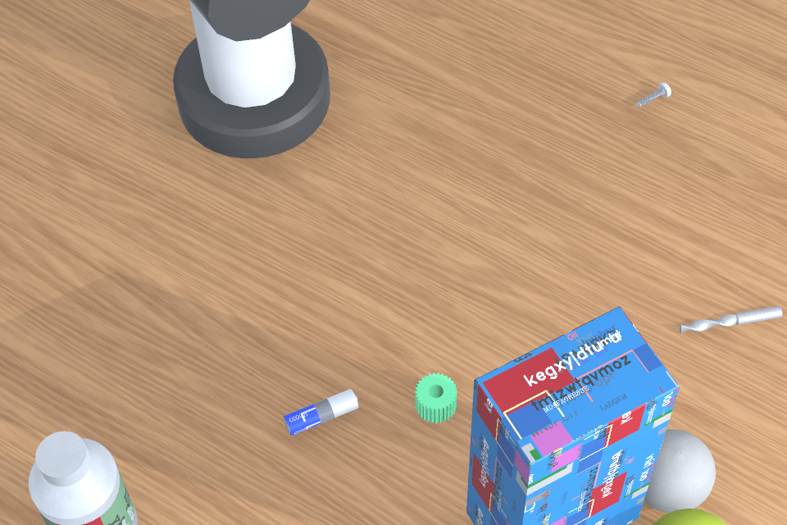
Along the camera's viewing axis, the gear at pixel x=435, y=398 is 0.969 meters out.
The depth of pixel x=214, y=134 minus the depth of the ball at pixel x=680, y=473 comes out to 0.181 meters.
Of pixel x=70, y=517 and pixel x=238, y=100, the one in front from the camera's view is pixel x=70, y=517.
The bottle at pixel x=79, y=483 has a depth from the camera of 0.859 meters.
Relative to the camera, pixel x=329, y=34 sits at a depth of 1.171 meters.
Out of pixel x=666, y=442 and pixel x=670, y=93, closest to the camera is pixel x=666, y=442.
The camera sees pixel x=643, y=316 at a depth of 1.023 meters.
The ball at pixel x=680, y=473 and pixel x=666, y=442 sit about 0.022 meters from each other.
